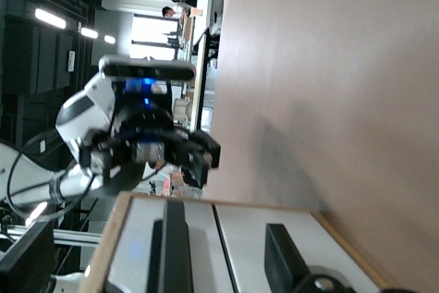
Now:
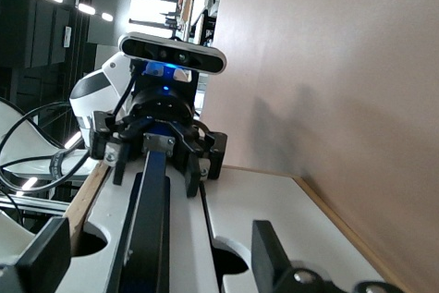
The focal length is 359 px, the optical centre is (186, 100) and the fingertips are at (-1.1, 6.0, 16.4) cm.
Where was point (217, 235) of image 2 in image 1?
[242, 290]
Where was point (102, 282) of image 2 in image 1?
out of view
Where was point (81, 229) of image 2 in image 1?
[103, 291]
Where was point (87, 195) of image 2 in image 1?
[106, 251]
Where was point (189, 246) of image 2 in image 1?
out of view
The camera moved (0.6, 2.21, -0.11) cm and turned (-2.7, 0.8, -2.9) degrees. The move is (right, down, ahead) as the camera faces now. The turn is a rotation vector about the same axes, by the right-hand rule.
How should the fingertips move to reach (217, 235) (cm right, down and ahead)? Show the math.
In image 1: (242, 290)
Lens distortion: small
Without the rotation = (242, 290) rotated by (2.7, -0.8, 2.9) degrees = (227, 271)
Parallax in y = 271 - 235 = 36 px
Pixels from centre = 271 - 100 = 171 px
Depth = (focal length × move down - pixels from centre × move ahead) / parallax = (359 × 2.21 - 171 × (-0.11)) / 36 = (793.39 - (-18.81)) / 36 = 812.2 / 36 = 22.6 cm
Right of the camera = (x - centre x) × depth / focal length = (217 - 186) × 22.6 / 359 = 2.0 cm
Down from the camera = (y - centre y) × depth / focal length = (235 - 100) × 22.6 / 359 = 8.5 cm
Offset = (right, down, depth) - fingertips = (2.0, 8.5, 22.6) - (-1.1, 6.0, 16.4) = (3.1, 2.5, 6.2) cm
Would closing now pinch that exact spot? no
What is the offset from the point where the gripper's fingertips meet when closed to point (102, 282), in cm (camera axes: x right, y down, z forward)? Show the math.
In image 1: out of view, so can't triangulate
Depth by eye ≈ 16.8 cm
Right of the camera = (x - centre x) × depth / focal length = (102 - 186) × 16.8 / 359 = -3.9 cm
Down from the camera = (y - centre y) × depth / focal length = (282 - 100) × 16.8 / 359 = 8.5 cm
Offset = (right, down, depth) - fingertips = (-3.9, 8.5, 16.8) - (-1.1, 6.0, 16.4) = (-2.8, 2.5, 0.4) cm
Would closing now pinch that exact spot? no
